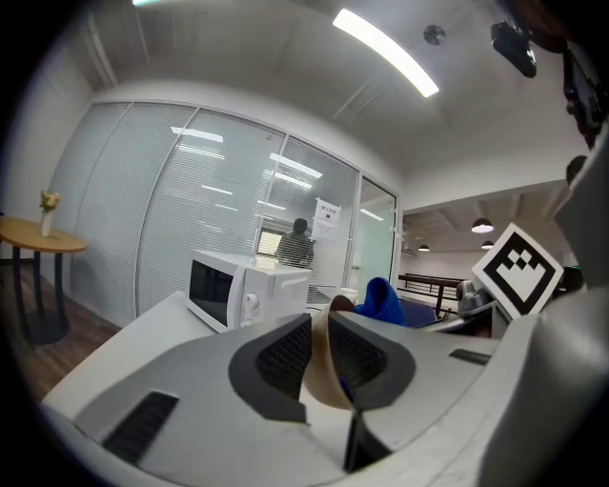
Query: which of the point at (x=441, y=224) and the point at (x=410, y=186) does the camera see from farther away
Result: point at (x=441, y=224)
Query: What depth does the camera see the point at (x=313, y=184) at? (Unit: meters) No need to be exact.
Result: 1.5
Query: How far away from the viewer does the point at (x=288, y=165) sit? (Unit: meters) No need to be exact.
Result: 1.4
